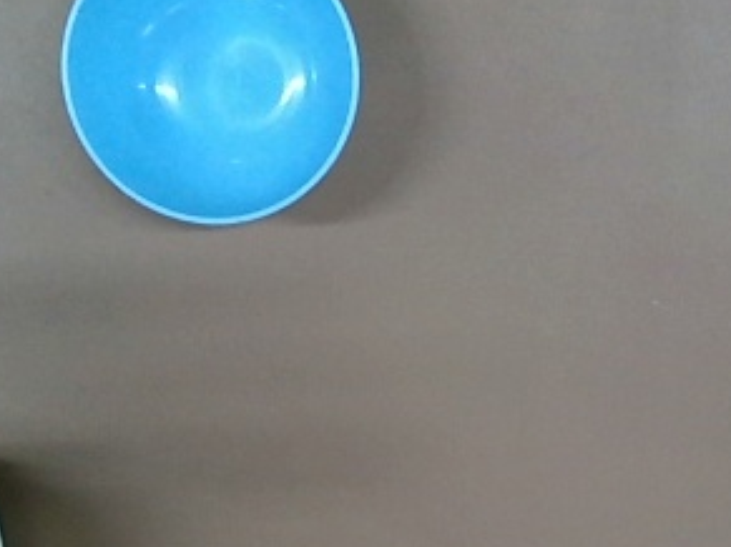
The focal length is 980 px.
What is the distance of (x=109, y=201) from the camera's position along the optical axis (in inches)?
20.63

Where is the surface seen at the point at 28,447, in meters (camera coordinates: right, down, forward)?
(-0.184, 0.097, 0.550)

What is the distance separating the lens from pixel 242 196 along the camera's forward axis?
1.571 ft

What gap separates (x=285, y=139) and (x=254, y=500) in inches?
7.89

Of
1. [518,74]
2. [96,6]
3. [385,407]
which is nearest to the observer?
[96,6]

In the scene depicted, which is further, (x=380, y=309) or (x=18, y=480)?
(x=18, y=480)

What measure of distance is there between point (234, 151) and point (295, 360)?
0.12 m

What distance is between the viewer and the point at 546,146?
0.49 m

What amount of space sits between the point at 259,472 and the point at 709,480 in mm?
246

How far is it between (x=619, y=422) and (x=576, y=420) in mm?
23

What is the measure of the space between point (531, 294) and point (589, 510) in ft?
0.41

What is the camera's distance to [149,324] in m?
0.53

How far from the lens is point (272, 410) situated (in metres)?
0.53

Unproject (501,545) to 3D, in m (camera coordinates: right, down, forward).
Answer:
(0.076, 0.152, 0.531)

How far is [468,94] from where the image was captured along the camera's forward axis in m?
0.49

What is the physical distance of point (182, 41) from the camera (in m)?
0.49

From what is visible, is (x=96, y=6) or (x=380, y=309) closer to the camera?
(x=96, y=6)

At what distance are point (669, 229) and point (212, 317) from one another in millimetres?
245

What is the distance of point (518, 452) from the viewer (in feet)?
1.71

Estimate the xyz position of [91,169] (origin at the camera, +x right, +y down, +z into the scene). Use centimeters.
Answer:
(-14.1, -5.4, 52.2)

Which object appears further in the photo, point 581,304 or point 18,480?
point 18,480

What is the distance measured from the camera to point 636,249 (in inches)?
19.61

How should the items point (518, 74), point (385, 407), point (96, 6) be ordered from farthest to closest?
1. point (385, 407)
2. point (518, 74)
3. point (96, 6)
